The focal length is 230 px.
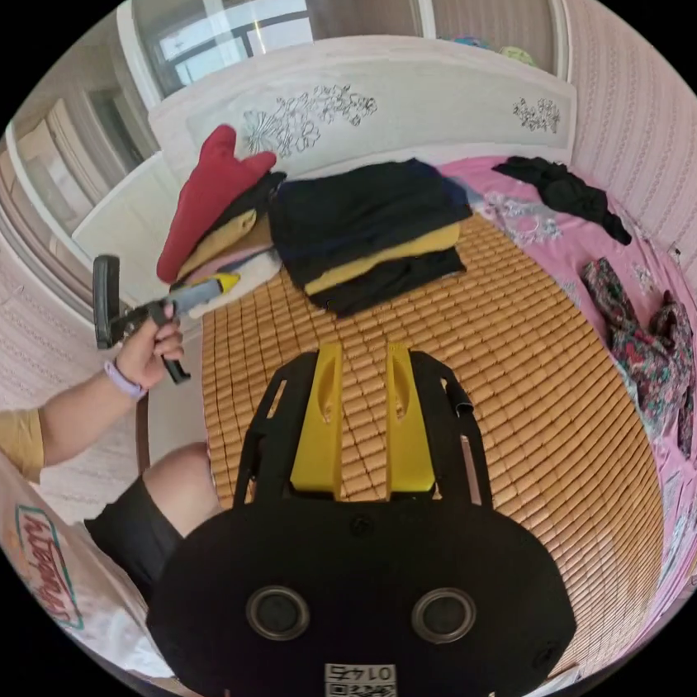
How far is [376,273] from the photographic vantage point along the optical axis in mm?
407

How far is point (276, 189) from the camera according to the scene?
16.27 inches

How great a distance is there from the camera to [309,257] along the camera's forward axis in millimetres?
368

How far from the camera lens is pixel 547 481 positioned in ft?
0.87
